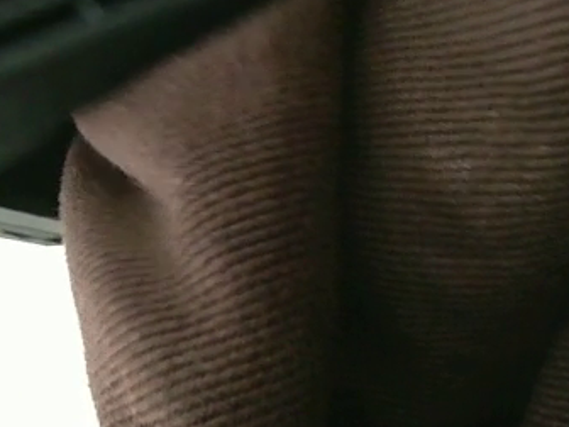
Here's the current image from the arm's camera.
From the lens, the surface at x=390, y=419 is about 0.084 meters away.
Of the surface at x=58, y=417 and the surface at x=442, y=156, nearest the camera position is the surface at x=442, y=156.
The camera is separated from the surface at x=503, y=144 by 0.067 meters.
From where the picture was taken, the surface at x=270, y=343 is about 0.064 meters away.
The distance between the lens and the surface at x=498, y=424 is 0.085 meters.
